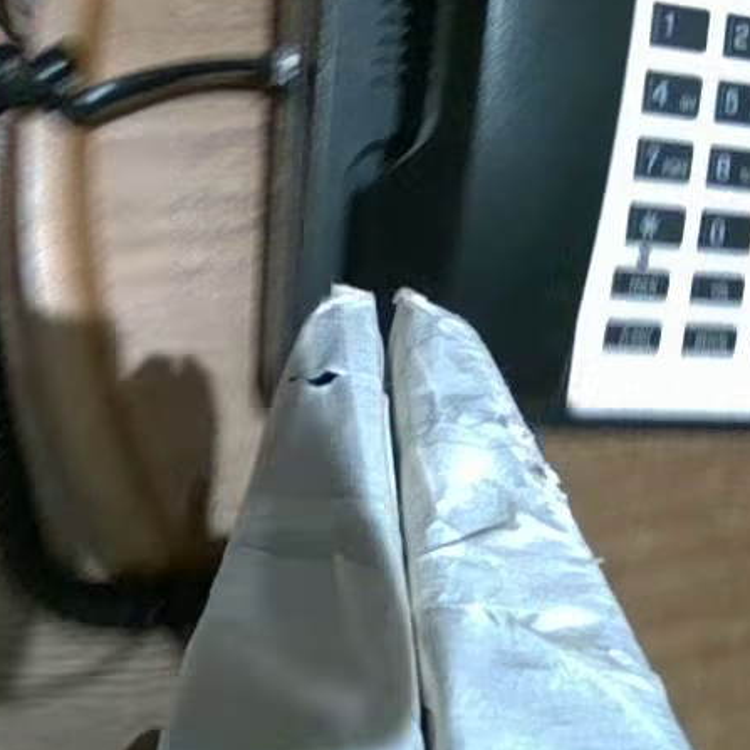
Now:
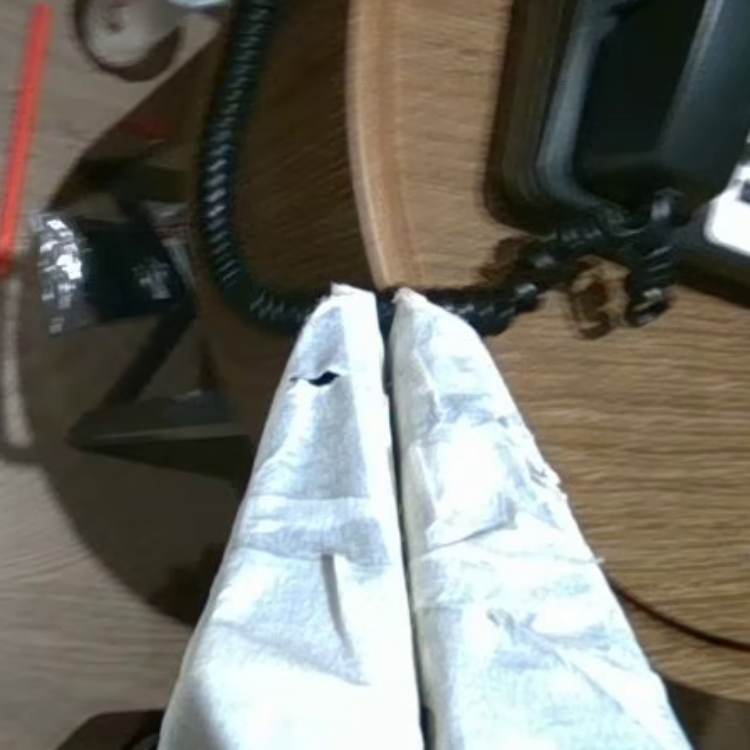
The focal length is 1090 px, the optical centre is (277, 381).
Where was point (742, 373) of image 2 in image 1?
[673, 513]
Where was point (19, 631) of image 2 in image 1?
[52, 662]
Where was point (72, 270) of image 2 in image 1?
hidden
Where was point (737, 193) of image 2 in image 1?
[600, 343]
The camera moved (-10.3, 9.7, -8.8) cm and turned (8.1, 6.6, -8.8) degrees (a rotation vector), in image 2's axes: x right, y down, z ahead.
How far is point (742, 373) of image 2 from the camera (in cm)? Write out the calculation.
In image 1: (673, 513)
Lens distortion: small
Corrected for the turn = (673, 513) rotated by (-8.1, -6.6, 8.8) degrees = (510, 716)
Parallax in y = 716 − 373 = 343 px
Pixels from centre = 716 − 381 = 335 px
Depth = (focal length × move down − pixels from centre × move ahead) ÷ parallax = (1090 × 9.7 − 335 × (-8.8)) ÷ 343 = (10573 − (-2948)) ÷ 343 = 13521 ÷ 343 = 39.4 cm
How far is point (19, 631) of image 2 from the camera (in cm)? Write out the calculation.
In image 1: (52, 662)
Lens distortion: small
Corrected for the turn = (52, 662) rotated by (-8.1, -6.6, 8.8) degrees = (-153, 794)
Parallax in x = -153 − 19 = -172 px
Pixels from centre = -153 − 277 = -430 px
Depth = (focal length × move right − pixels from centre × move ahead) ÷ parallax = (1090 × (-10.3) − (-430) × (-8.8)) ÷ (-172) = (-11227 − 3784) ÷ (-172) = -15011 ÷ (-172) = 87.3 cm
